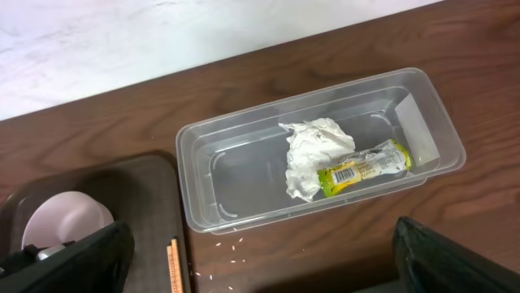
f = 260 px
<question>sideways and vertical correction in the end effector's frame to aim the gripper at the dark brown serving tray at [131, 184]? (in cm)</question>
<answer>20.6 cm left; 16.2 cm down.</answer>
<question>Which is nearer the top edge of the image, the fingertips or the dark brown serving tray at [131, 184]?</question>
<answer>The dark brown serving tray at [131, 184].</answer>
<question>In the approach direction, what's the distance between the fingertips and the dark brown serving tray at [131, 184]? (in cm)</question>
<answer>Approx. 28.6 cm.</answer>
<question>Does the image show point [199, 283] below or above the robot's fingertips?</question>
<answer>Below.</answer>
